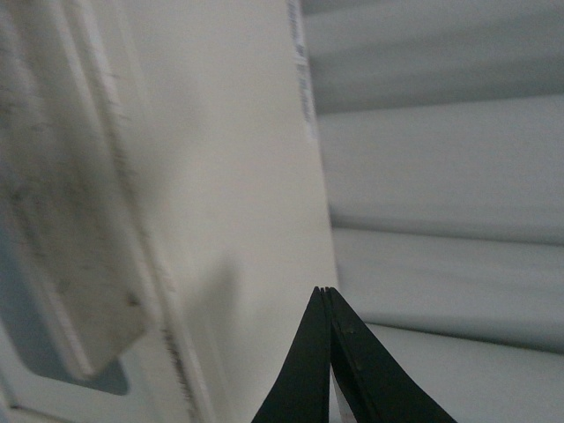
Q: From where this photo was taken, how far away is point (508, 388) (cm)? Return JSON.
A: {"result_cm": 28.5}
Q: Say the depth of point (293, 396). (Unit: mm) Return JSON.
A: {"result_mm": 62}
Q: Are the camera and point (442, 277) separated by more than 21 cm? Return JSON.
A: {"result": true}
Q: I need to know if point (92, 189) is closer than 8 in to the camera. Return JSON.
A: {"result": true}
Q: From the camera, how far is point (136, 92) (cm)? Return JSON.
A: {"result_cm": 11.4}
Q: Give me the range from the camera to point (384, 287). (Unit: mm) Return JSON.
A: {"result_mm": 320}
